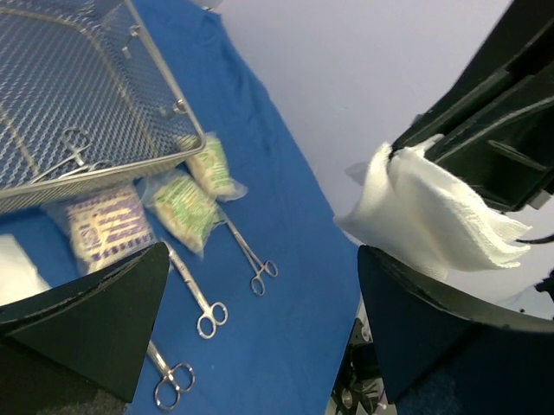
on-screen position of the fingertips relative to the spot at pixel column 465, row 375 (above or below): above
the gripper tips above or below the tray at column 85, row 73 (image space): below
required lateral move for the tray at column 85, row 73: left
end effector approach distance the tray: 0.313 m
